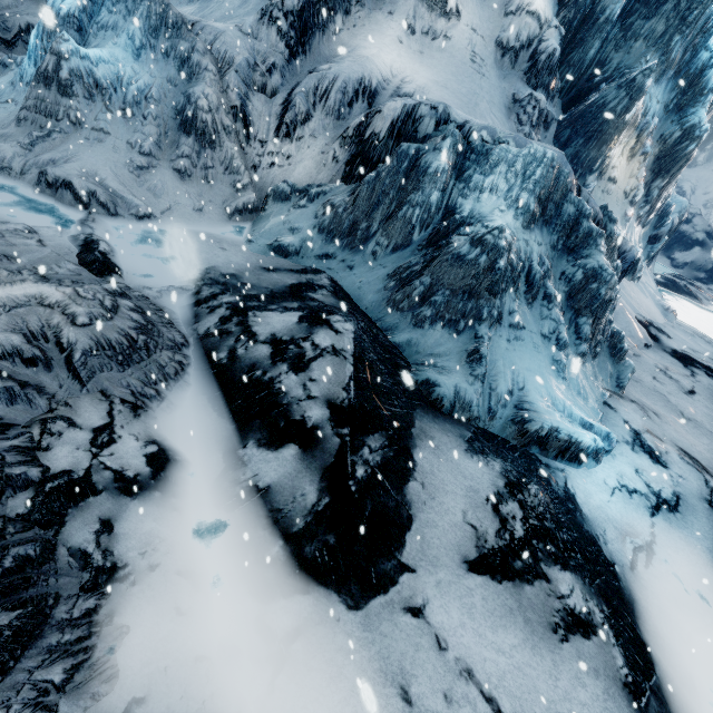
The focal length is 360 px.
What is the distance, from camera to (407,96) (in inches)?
559

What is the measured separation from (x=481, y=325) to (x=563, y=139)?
1719 centimetres

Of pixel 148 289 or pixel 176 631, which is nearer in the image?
pixel 176 631

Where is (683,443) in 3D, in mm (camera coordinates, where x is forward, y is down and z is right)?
(10836, 2658, 9939)

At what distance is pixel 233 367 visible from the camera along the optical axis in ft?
22.0

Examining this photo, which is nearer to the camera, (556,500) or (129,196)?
(556,500)

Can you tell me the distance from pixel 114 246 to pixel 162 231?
64.8 inches

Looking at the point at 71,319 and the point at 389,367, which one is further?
the point at 389,367

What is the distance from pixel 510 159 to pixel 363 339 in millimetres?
7684

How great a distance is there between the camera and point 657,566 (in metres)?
7.20

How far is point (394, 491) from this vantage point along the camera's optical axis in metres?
5.65

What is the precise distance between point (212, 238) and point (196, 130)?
11.9 ft

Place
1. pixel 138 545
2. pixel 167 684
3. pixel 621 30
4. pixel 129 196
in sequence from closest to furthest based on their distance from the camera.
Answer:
pixel 167 684 → pixel 138 545 → pixel 129 196 → pixel 621 30

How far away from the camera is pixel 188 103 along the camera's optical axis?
10.9 metres

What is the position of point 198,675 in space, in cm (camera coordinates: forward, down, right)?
(387, 347, -171)

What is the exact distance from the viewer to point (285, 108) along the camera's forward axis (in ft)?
40.3

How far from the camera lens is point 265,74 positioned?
12453mm

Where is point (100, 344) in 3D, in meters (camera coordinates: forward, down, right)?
(5.74, -0.19, -4.12)

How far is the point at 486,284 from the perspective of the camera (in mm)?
9125

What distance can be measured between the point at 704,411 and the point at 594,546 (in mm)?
10852

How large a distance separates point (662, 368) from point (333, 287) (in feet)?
47.3

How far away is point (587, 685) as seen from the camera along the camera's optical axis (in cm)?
471

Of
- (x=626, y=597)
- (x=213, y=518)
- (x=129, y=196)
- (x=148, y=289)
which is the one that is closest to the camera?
(x=213, y=518)
